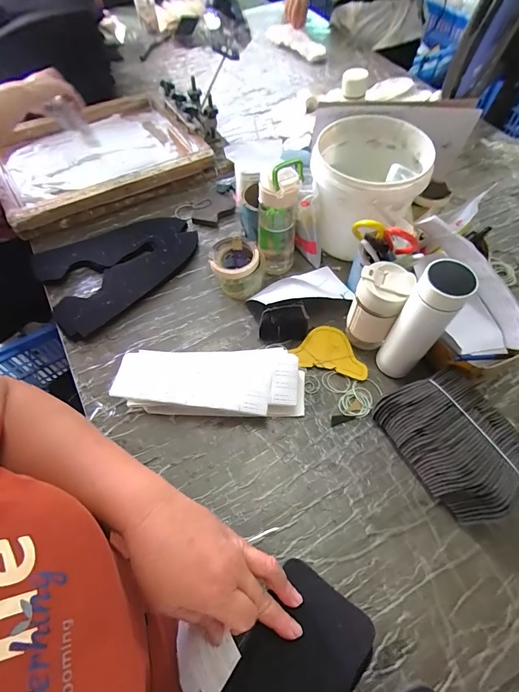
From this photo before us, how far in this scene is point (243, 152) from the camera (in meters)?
0.720

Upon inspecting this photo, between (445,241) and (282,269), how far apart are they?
12.15 inches

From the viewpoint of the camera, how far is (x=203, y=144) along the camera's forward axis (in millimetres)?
863

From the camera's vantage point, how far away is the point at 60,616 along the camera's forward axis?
7.98 inches

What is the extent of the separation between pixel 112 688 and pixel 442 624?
1.381 ft

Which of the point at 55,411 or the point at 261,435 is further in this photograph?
the point at 261,435

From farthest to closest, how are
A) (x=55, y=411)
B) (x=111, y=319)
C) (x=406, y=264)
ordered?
(x=111, y=319) → (x=406, y=264) → (x=55, y=411)

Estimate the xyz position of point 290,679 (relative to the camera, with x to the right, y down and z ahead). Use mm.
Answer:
(26, 277, 296)

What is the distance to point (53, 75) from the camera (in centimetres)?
71.2

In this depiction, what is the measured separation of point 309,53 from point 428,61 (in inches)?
52.17

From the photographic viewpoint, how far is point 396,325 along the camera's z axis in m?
0.543

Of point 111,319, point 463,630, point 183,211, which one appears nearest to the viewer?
point 463,630

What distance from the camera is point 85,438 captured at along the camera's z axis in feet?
1.078

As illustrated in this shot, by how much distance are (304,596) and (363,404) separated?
32.5cm

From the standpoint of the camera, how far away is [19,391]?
344mm

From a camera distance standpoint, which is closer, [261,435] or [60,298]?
[261,435]

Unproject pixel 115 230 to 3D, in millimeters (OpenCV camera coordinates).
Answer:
(-320, -256, 789)

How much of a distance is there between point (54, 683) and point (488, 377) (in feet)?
2.216

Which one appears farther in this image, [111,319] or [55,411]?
[111,319]

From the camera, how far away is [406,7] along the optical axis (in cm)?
123.6

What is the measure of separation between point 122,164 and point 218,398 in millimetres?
720

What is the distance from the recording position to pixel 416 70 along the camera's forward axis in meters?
2.020

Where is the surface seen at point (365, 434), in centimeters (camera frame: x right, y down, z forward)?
(17.0, 14.2, 57.2)
